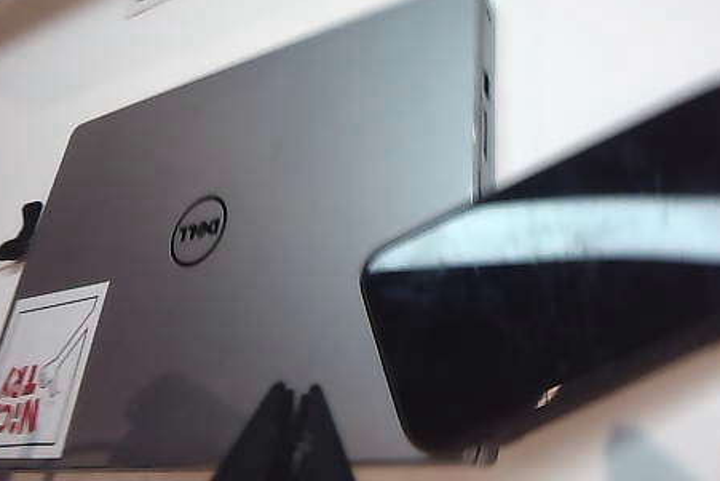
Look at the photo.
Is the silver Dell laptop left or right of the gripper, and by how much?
My estimate is 7.4 centimeters to the left.
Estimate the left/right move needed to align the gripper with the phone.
Approximately 9.3 centimeters to the right.
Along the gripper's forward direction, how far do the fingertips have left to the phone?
12.8 centimeters in the pointing direction.
